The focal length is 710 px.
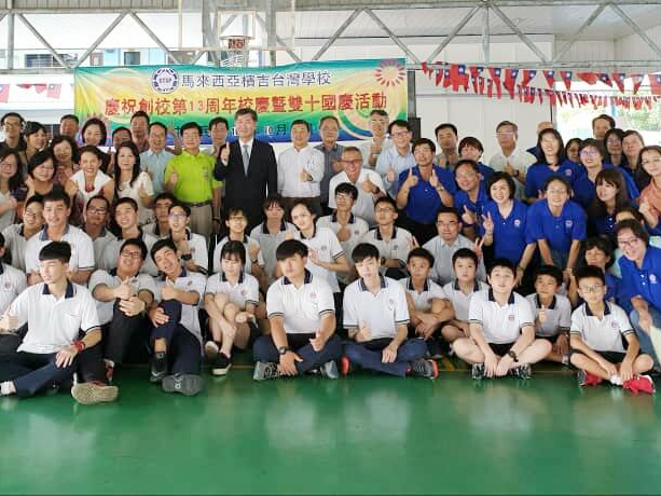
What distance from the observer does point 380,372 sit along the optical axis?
4.24m

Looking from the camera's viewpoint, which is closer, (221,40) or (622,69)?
(221,40)

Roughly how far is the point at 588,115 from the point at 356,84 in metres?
20.2

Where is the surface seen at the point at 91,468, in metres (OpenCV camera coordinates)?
(-0.94, 0.87, 2.71)

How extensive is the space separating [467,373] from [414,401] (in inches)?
27.5

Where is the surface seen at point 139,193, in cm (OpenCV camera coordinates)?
(-136, -39, 493)

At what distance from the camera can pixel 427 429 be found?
3.27 m

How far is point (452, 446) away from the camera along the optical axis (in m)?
3.06

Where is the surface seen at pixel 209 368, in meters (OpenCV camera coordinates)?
(-0.75, 0.75, 4.35)

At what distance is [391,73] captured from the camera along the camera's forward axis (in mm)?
7492

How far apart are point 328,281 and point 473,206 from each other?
48.8 inches

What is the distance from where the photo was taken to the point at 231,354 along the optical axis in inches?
180

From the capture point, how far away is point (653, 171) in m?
4.70

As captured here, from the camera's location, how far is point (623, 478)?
2778 millimetres

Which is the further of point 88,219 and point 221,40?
point 221,40

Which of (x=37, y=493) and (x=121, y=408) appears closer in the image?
(x=37, y=493)

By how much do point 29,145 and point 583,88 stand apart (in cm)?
1479

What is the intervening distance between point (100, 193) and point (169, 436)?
6.98 feet

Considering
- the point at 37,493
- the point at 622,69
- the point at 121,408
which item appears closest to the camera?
the point at 37,493

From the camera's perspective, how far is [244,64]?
8658mm

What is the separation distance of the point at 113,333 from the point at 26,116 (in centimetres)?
1816

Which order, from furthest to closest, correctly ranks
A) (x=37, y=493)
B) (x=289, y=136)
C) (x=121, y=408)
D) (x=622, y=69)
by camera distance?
(x=622, y=69)
(x=289, y=136)
(x=121, y=408)
(x=37, y=493)

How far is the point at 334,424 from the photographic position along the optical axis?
3.31m
